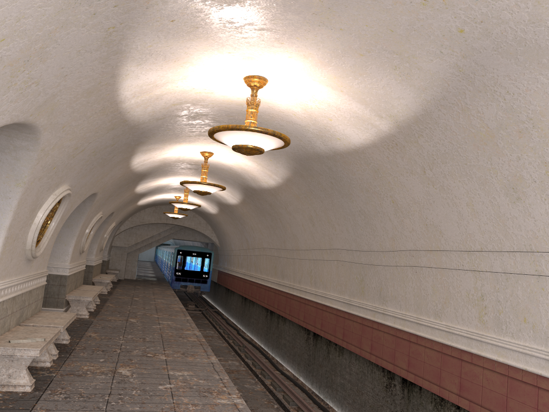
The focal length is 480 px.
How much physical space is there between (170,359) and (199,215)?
16628 mm

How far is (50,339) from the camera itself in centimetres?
639

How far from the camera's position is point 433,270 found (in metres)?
6.56

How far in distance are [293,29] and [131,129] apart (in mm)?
3543

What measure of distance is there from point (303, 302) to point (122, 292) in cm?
928

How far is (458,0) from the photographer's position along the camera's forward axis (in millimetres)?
3562

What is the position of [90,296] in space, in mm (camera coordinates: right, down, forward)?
(-4464, 2186, 11639)

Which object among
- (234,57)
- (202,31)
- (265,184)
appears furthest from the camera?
(265,184)

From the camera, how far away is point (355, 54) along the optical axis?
4790 millimetres

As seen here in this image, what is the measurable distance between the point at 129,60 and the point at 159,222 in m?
20.2

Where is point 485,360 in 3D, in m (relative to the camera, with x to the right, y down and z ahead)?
(2.43, 1.77, 5.52)

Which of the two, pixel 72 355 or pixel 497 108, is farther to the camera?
pixel 72 355

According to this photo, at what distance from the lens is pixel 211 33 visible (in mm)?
4570

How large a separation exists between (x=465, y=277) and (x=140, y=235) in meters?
21.0

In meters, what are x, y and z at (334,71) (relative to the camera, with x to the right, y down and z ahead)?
(0.65, -1.48, 5.27)

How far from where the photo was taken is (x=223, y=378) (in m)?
7.18

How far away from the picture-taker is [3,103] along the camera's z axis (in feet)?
11.9

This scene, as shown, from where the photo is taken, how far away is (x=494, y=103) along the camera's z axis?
4.31m

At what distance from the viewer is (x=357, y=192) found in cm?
785

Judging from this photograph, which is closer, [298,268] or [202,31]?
[202,31]

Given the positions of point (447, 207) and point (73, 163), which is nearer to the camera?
point (447, 207)

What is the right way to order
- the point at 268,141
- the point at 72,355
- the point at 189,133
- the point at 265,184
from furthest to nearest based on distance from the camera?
1. the point at 265,184
2. the point at 189,133
3. the point at 72,355
4. the point at 268,141

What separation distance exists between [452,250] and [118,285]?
17.7 metres
